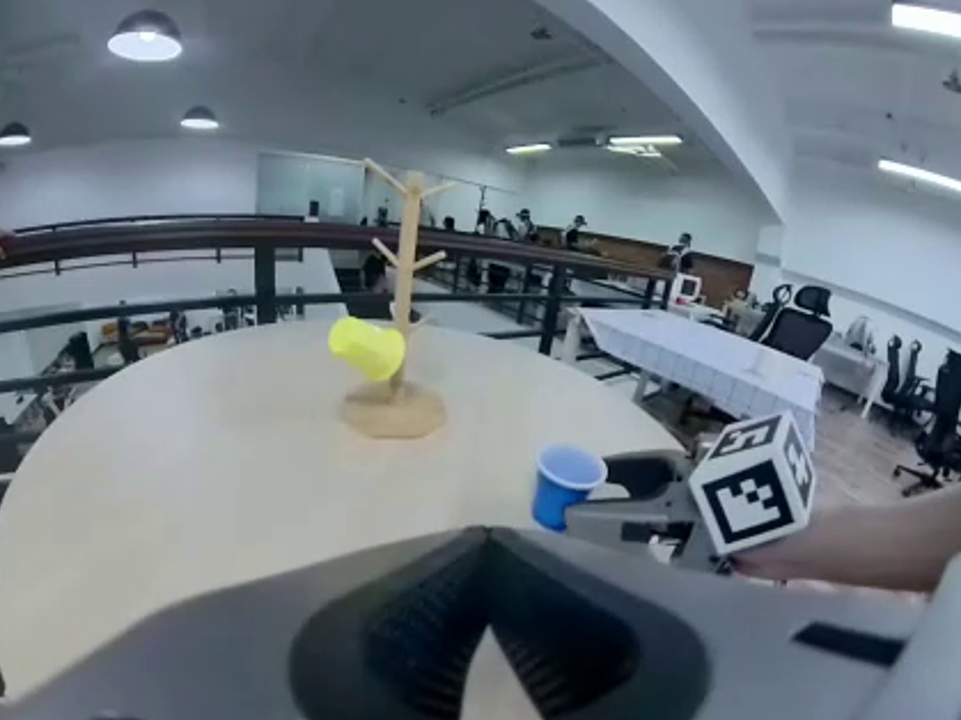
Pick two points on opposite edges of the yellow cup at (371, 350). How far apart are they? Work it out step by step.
True span ~ 9.8 cm
Edge pixels: (328, 338), (403, 360)
Apparent span = sqrt((403 - 328)**2 + (360 - 338)**2) = 78 px
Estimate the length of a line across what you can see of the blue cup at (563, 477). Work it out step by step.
True span ~ 8.5 cm
Edge pixels: (533, 515), (584, 453)
Apparent span = sqrt((584 - 533)**2 + (515 - 453)**2) = 80 px
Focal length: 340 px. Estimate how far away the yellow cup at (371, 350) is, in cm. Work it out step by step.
Distance from the camera = focal length * true span / apparent span = 340 * 9.8 / 78 = 42.7 cm
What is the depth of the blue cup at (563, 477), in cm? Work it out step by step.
Distance from the camera = focal length * true span / apparent span = 340 * 8.5 / 80 = 36.1 cm
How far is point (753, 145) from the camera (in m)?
2.489
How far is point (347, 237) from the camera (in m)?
1.005
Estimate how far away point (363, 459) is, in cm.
40.0
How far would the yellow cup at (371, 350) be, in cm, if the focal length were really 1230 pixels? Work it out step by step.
Distance from the camera = focal length * true span / apparent span = 1230 * 9.8 / 78 = 154.5 cm
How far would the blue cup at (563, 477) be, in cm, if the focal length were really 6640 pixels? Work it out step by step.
Distance from the camera = focal length * true span / apparent span = 6640 * 8.5 / 80 = 705.5 cm
